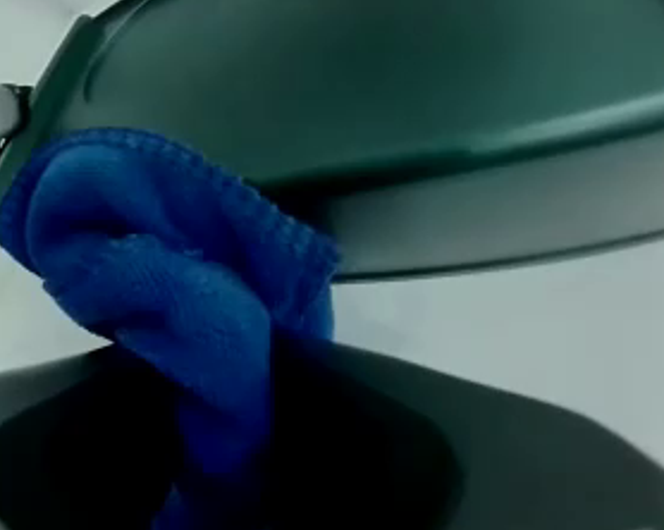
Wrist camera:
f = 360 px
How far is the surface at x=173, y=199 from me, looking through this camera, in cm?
About 7.0 cm
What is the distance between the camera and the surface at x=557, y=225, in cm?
About 9.0 cm
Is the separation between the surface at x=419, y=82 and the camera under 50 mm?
No
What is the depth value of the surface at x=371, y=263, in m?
About 0.115 m
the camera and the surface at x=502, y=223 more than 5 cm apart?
Yes
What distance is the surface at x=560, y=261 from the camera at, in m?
About 0.112 m
